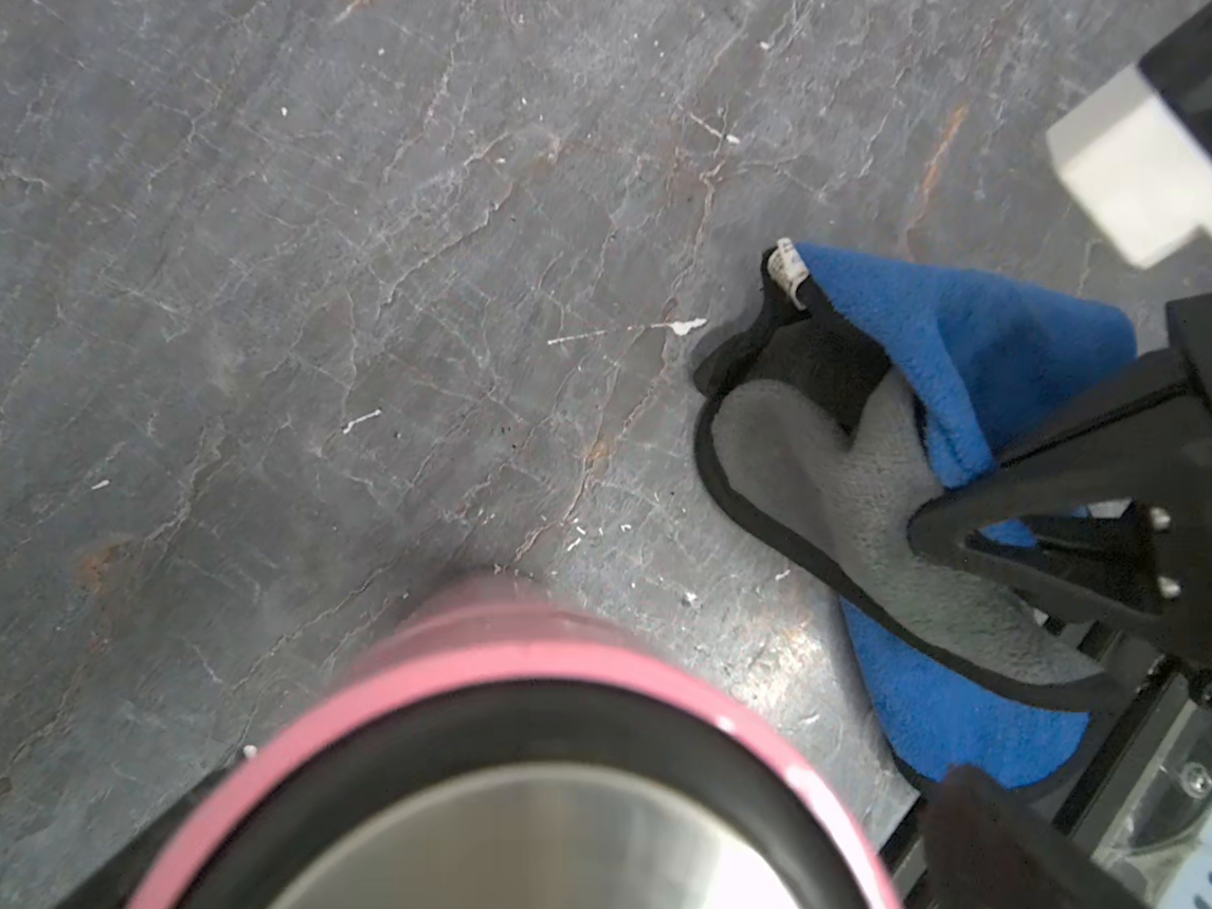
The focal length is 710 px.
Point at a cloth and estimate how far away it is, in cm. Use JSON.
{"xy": [973, 352], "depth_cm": 22.5}
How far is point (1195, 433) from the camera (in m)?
0.165
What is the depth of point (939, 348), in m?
0.212
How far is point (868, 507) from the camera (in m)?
0.225
